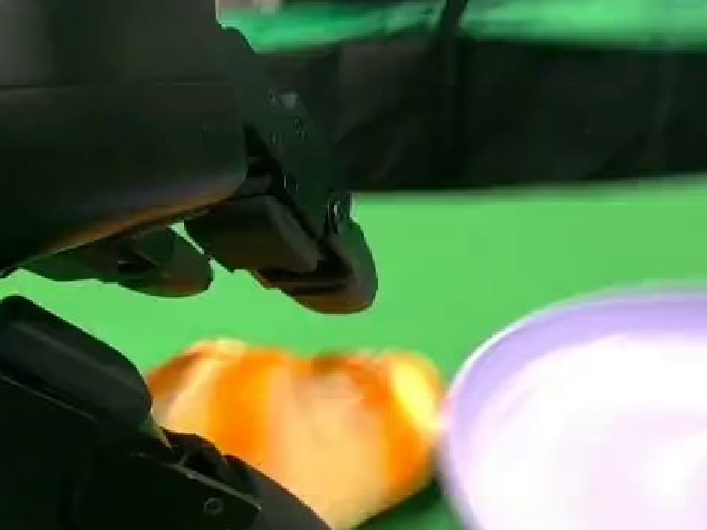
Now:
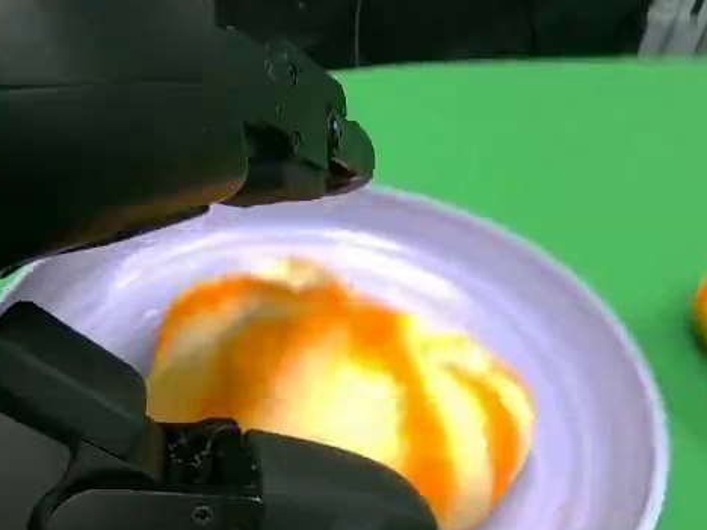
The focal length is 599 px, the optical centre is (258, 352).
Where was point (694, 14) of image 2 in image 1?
out of view
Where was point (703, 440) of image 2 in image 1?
out of view
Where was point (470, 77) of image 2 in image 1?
out of view
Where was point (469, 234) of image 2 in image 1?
out of view
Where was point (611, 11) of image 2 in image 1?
out of view
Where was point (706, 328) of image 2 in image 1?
out of view
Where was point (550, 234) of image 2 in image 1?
out of view
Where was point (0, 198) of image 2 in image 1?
on the gripper
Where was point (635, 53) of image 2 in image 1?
out of view
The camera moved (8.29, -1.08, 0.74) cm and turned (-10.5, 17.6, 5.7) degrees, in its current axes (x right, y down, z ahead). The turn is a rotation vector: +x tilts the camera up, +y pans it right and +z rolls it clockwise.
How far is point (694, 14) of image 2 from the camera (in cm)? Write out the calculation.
Match in image 1: out of view, so can't triangulate
Estimated depth ≈ 72.3 cm
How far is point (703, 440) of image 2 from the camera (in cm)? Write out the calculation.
Match in image 1: out of view, so can't triangulate
Estimated depth ≈ 17.6 cm
